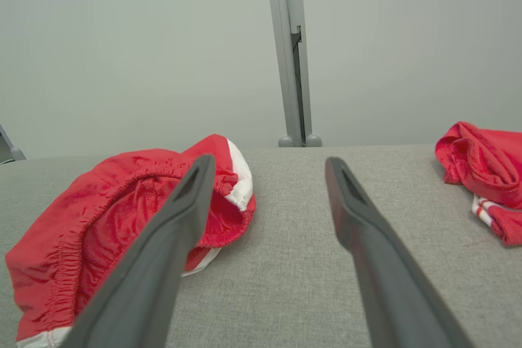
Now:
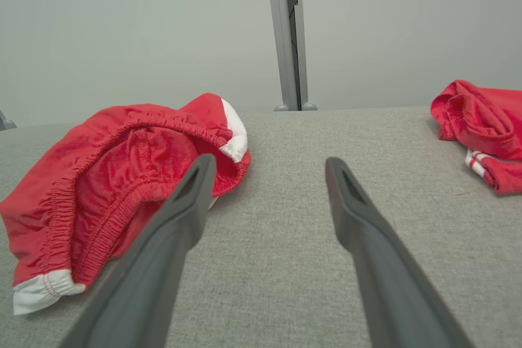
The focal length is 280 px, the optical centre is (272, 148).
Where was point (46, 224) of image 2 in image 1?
[52, 277]
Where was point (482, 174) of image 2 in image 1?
[489, 223]
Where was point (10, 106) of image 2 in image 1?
[18, 135]
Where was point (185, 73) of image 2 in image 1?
[191, 105]
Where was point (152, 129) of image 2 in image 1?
[159, 179]
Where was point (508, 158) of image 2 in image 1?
[515, 207]
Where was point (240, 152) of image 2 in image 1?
[246, 198]
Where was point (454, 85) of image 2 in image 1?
[457, 127]
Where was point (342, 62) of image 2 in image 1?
[345, 96]
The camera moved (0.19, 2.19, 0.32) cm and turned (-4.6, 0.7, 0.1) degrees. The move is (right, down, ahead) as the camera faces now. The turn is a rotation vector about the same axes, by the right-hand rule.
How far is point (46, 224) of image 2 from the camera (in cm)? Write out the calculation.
Match in image 1: (52, 277)
Lens distortion: too large to triangulate
Depth ≈ 18.8 cm
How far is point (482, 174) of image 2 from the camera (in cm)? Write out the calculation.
Match in image 1: (489, 223)
Lens distortion: too large to triangulate
Depth ≈ 23.0 cm
